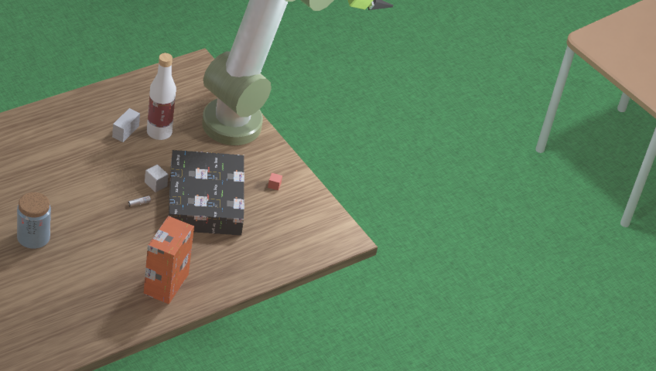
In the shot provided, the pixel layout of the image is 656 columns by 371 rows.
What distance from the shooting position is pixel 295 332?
4.558 meters

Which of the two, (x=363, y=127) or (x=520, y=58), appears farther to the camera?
(x=520, y=58)

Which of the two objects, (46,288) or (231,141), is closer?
(46,288)

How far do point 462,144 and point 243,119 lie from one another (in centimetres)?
143.7

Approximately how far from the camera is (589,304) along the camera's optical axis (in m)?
4.783

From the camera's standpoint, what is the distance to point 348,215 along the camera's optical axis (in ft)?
12.494

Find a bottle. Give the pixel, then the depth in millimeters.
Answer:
(162, 100), 3815 millimeters

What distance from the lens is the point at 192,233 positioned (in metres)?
3.509

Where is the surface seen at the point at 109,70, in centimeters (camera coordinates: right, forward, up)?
(-69.3, 522.7, 36.4)

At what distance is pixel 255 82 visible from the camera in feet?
12.517

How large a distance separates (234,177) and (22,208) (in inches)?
19.96

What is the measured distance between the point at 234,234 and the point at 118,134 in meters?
0.396

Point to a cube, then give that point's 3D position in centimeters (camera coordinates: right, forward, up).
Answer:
(275, 182), at (-12.3, 381.8, 0.8)

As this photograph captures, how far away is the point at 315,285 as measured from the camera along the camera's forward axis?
4.693 m

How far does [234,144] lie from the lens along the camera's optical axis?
3.917 meters

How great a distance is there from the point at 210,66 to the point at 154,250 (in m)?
0.586

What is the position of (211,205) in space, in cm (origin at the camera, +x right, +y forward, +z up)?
(-26.1, 369.6, -4.4)

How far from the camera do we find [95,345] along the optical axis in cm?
343.5
